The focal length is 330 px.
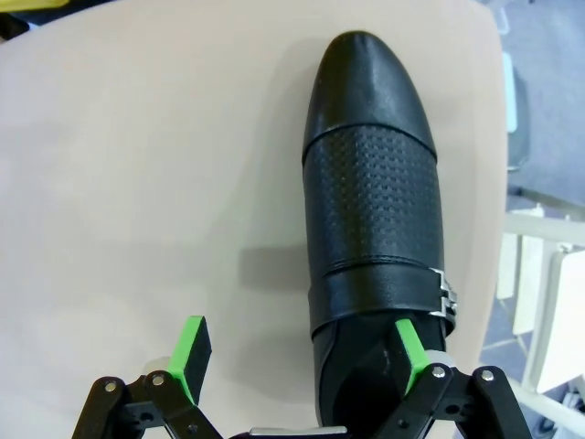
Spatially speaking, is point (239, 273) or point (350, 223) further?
point (239, 273)

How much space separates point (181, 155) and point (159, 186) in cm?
2.7

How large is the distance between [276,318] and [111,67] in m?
0.224

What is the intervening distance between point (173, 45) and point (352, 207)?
0.168 meters

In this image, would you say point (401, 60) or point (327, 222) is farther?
point (401, 60)

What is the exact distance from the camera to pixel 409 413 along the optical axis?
0.258 feet

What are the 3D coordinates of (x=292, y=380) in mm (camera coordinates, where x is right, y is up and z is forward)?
(0, -122, 241)

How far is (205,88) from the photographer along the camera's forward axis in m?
0.206

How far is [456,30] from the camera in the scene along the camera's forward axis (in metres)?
0.194

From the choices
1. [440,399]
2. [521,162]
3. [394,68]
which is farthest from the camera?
[521,162]

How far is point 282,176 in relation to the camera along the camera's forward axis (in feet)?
0.705

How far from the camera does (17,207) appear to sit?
222 mm

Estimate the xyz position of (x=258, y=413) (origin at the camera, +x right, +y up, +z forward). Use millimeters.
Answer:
(-29, -160, 249)

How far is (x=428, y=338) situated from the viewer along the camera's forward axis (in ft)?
0.448

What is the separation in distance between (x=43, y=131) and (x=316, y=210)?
0.232 metres

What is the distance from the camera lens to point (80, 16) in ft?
0.634

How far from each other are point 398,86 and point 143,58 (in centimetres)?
17.5

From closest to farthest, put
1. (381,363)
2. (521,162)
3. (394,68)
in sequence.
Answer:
1. (381,363)
2. (394,68)
3. (521,162)

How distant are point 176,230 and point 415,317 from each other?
164 millimetres

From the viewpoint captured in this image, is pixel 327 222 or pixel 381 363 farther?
pixel 327 222

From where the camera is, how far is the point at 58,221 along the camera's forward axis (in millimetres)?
223

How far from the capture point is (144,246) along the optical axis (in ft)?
0.738

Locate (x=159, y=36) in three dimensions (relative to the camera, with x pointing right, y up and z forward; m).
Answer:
(-0.096, 0.135, 0.198)
